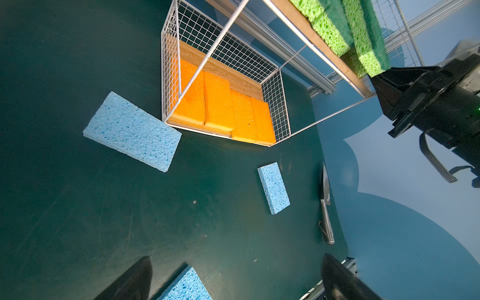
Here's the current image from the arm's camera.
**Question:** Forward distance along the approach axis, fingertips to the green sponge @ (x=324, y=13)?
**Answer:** 140 mm.

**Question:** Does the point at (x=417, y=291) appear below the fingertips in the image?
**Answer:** Yes.

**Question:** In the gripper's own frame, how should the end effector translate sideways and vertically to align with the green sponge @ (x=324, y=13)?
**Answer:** Right 82 mm / up 133 mm.

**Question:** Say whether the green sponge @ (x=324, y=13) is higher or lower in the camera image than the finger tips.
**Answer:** Higher.

